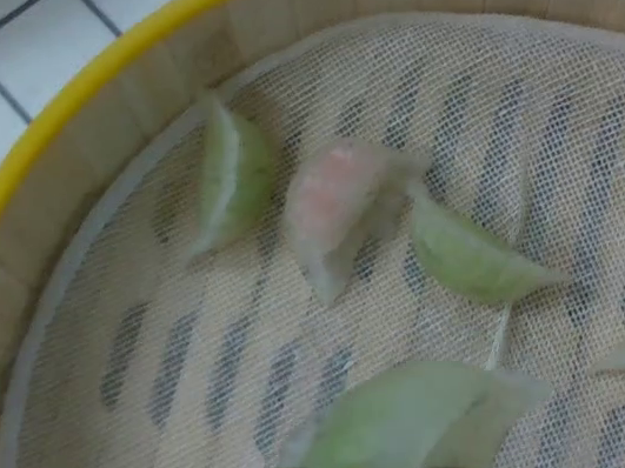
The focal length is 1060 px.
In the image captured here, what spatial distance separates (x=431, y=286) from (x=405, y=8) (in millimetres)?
75

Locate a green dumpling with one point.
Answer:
[412,422]

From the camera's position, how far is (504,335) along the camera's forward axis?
0.878 feet

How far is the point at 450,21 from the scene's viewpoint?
286 mm

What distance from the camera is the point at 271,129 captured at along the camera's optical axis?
0.273 meters

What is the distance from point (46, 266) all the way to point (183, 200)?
0.037 metres

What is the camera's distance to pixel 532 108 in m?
0.280

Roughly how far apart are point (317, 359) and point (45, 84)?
0.374ft

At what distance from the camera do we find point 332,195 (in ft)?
0.866

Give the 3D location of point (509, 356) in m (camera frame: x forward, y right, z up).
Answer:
(0.266, 0.049, -0.031)

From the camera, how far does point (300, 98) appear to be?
274 mm

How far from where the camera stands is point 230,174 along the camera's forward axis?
0.263m

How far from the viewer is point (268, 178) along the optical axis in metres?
0.272

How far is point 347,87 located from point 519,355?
0.268 feet

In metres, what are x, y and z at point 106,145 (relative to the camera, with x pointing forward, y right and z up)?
(0.259, -0.050, 0.021)
